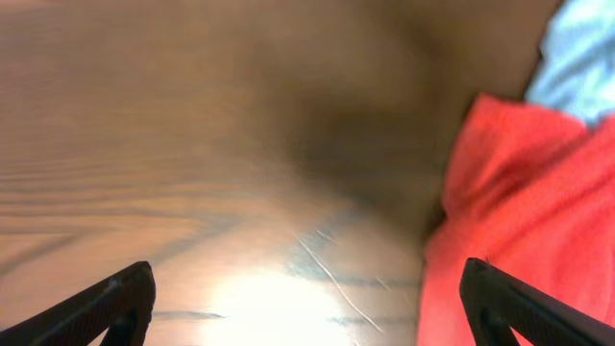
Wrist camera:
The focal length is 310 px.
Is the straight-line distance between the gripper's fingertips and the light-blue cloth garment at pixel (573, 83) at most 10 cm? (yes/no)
no
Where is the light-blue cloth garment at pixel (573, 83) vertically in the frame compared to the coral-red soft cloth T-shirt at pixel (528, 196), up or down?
up
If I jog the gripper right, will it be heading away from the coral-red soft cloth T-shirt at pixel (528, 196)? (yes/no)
no
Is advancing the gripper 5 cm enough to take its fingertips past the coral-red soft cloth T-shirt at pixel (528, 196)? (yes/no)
no
